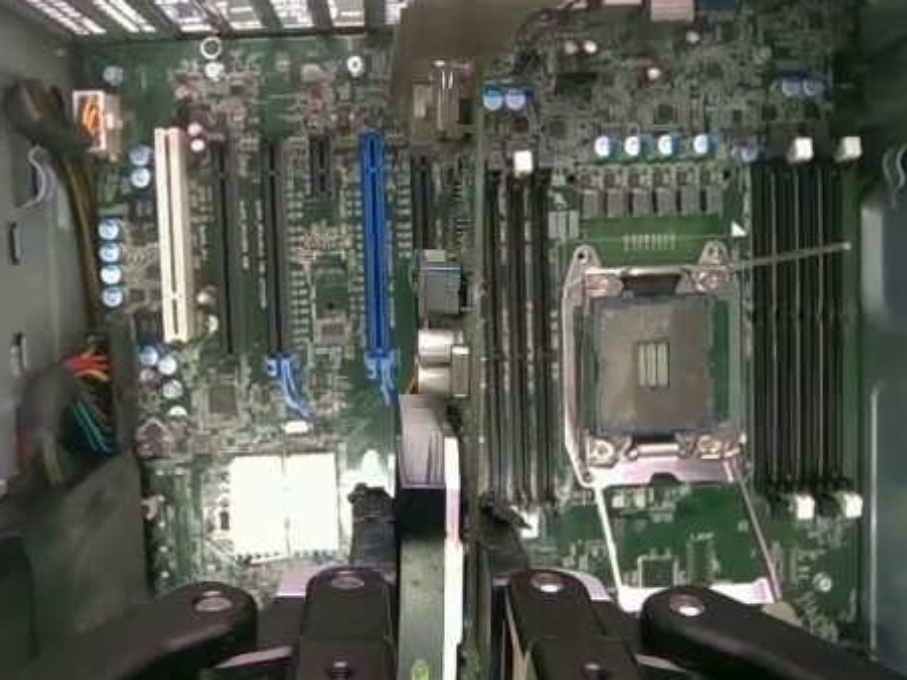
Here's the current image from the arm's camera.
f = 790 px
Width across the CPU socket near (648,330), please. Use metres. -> My estimate is 0.076 metres.
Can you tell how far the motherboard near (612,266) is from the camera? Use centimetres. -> Its depth is about 33.3 centimetres.
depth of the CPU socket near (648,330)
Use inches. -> Approximately 13.1 inches.
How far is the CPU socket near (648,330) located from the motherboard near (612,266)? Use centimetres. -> 3.1 centimetres or so.
